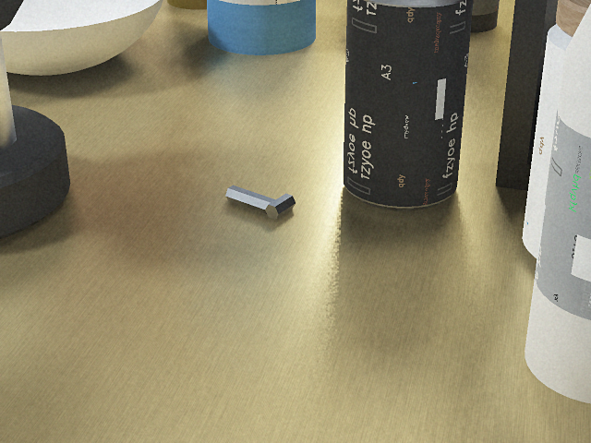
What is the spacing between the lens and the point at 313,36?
805 millimetres

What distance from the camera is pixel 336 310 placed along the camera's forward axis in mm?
470

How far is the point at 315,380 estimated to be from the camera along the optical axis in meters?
0.42

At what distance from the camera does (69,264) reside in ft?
1.66

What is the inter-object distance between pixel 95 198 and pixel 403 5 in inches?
8.10

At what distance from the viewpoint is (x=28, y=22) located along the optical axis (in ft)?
2.68

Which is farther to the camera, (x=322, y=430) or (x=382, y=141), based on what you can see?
(x=382, y=141)

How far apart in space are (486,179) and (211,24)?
30.3 centimetres

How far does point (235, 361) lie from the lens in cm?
43.5

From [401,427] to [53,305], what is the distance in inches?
7.07

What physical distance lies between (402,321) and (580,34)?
0.526 ft

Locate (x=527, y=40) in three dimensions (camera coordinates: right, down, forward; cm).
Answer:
(12.5, -9.7, 53.6)

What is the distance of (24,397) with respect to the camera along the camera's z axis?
41.4 centimetres

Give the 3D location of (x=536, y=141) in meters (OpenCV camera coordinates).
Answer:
(0.117, -0.039, 0.486)

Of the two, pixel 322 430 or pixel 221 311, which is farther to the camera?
pixel 221 311

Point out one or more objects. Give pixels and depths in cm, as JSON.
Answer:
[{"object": "hex key", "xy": [260, 201], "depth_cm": 55.1}]

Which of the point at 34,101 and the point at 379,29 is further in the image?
the point at 34,101

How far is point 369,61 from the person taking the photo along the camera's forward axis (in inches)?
20.38
